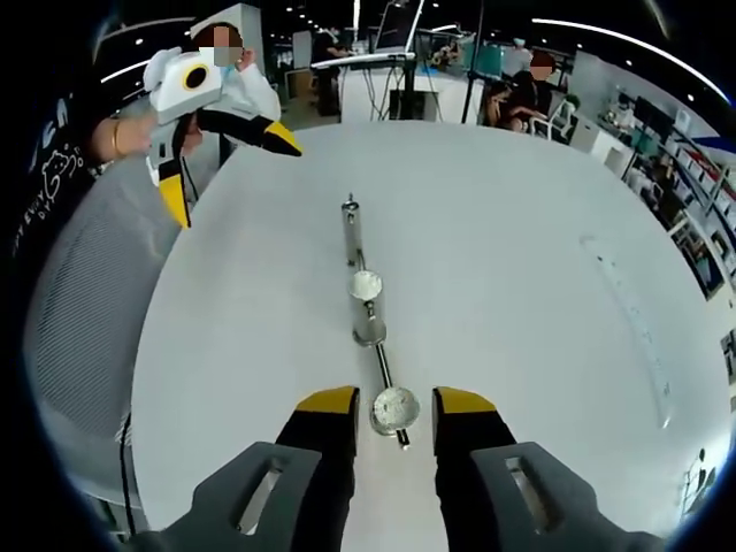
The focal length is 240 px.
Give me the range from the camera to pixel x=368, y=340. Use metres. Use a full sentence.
In this image, the depth of pixel x=368, y=340 is roughly 0.174 m.
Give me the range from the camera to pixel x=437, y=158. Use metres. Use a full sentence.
In this image, the depth of pixel x=437, y=158 is roughly 0.370 m.
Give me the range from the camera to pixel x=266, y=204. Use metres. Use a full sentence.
In this image, the depth of pixel x=266, y=204 is roughly 0.287 m.
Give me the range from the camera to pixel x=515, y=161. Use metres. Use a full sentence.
In this image, the depth of pixel x=515, y=161 is roughly 0.396 m.
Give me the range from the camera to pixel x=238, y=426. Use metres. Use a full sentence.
In this image, the depth of pixel x=238, y=426 is roughly 0.134 m.
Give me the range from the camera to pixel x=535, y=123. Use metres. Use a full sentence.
In this image, the depth of pixel x=535, y=123 is roughly 1.576 m.
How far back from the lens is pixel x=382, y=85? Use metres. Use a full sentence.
Pixel x=382, y=85 is at a depth of 1.425 m.
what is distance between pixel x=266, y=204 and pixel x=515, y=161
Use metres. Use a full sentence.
The segment joining pixel x=266, y=204 and pixel x=515, y=161 has a length of 0.457 m.
